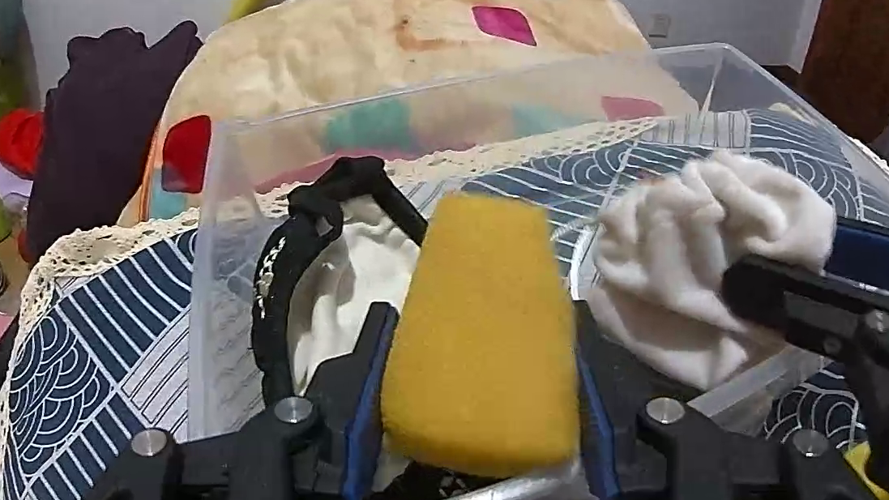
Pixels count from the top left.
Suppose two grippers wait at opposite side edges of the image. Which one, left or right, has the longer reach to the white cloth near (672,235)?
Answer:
Left.
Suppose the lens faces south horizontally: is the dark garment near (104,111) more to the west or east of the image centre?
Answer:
East.
